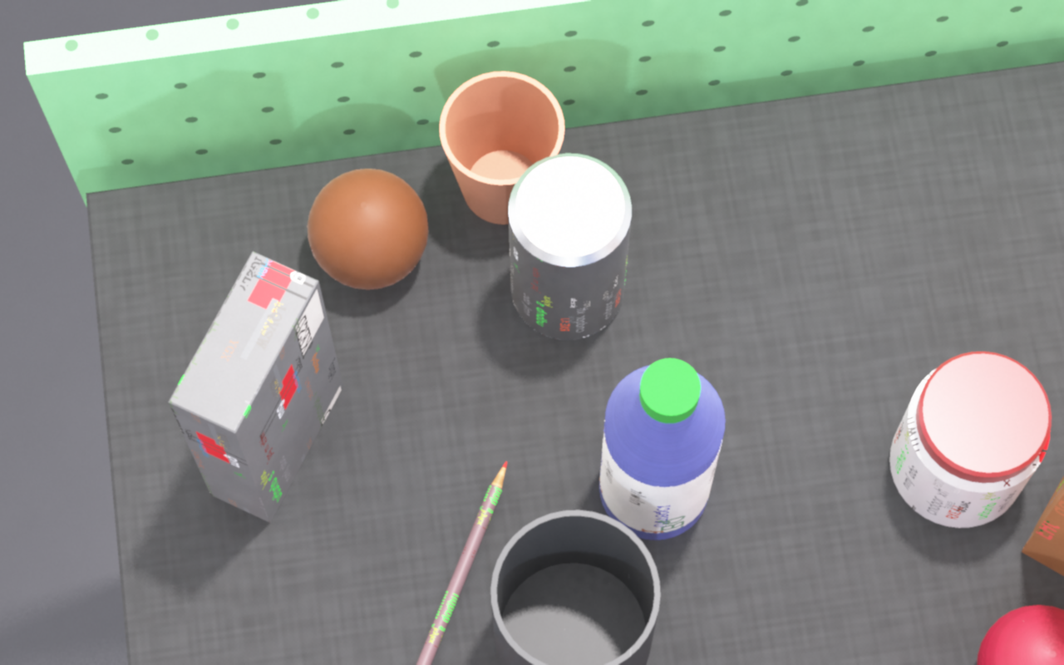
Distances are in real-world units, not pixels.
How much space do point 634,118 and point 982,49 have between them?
217mm

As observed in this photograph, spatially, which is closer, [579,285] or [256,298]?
[256,298]

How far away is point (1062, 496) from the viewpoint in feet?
4.00

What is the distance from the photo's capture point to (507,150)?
1.40 m

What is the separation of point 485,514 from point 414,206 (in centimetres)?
17.9

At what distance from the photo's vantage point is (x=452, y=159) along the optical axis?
4.322ft

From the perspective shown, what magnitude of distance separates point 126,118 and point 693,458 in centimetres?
40.3

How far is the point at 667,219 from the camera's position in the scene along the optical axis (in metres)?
1.39

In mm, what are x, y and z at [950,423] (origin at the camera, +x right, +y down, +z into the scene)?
(221, 48, 1248)

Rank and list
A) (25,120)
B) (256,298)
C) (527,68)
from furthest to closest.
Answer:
(25,120), (527,68), (256,298)

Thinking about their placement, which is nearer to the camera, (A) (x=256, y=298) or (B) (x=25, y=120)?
(A) (x=256, y=298)

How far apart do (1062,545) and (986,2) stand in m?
0.33

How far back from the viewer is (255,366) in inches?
46.66

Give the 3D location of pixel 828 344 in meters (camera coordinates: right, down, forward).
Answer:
(0.171, 0.007, 1.365)

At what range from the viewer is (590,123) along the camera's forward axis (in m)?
1.47

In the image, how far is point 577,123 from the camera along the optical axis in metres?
1.46

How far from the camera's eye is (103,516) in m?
2.27
